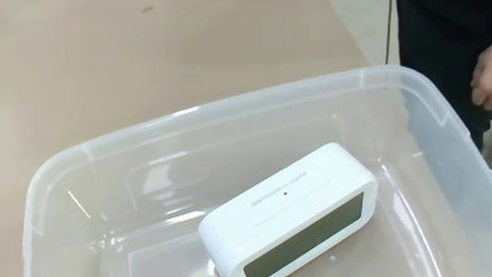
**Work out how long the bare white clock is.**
About 13.3 cm.

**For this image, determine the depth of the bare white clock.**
About 31.9 cm.

